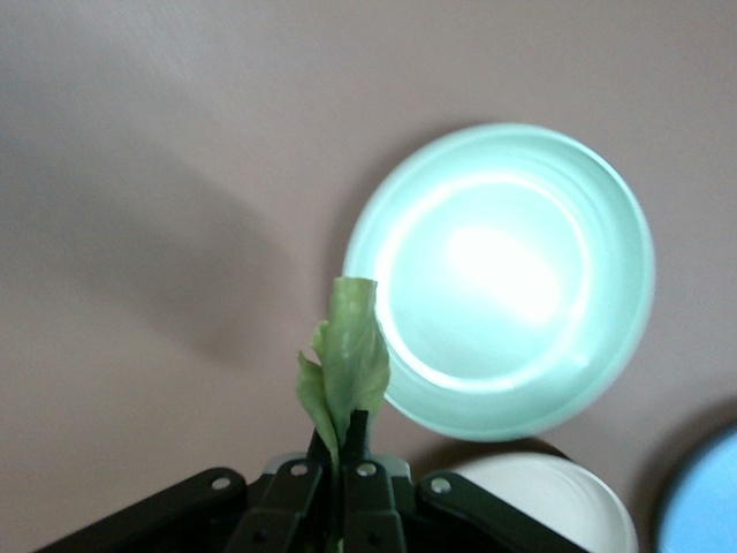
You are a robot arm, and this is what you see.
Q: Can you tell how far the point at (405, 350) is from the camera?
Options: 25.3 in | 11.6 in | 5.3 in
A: 11.6 in
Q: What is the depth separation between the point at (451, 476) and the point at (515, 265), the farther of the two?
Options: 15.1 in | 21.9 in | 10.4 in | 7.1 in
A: 7.1 in
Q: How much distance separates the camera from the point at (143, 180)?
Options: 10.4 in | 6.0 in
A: 10.4 in
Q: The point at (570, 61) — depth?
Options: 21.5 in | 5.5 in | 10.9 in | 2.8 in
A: 10.9 in
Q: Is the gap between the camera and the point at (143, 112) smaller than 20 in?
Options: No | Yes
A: Yes
